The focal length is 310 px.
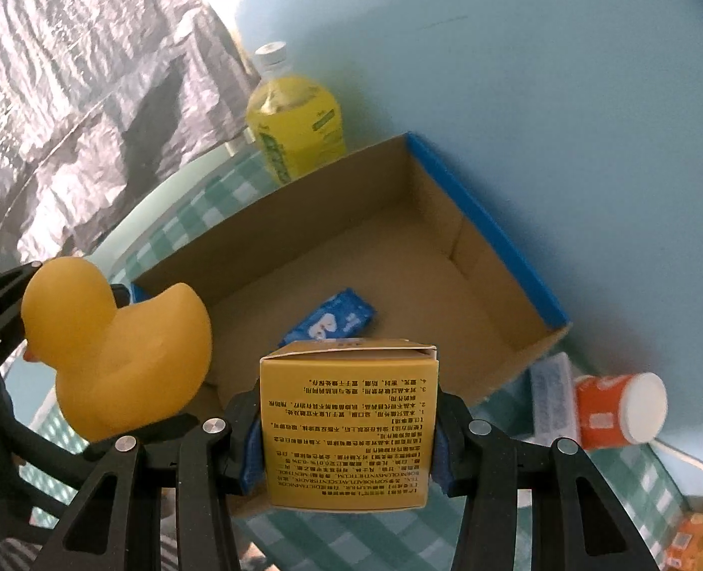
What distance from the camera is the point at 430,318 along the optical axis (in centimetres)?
30.9

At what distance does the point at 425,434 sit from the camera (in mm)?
82

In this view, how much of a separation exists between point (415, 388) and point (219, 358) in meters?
0.29

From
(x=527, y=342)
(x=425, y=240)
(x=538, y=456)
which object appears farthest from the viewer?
(x=425, y=240)

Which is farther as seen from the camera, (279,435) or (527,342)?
(527,342)

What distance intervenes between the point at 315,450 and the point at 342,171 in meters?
0.24

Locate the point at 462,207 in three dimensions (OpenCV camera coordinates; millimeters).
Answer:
(96, -68, 249)

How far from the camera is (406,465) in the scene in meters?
0.08

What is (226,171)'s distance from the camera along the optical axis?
43.6 centimetres

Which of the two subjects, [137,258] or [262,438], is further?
[137,258]

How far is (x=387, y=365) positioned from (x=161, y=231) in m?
0.42

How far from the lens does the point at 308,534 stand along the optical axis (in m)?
0.23

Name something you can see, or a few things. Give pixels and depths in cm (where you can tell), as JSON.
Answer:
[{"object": "can", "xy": [619, 410]}, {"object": "yellow carton", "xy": [350, 422], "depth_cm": 8.3}, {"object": "packet", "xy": [328, 319], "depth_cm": 31.4}, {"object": "brown cardboard box", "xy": [360, 267], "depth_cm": 34.1}, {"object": "bottle", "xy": [296, 117], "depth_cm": 24.8}]

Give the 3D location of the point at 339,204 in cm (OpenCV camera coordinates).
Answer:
(-1.2, -8.3, 30.6)

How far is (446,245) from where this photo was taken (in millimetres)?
316

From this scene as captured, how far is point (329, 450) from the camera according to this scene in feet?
0.27

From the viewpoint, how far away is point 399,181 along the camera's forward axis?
12.43 inches

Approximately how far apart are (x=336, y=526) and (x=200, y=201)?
45.3 cm
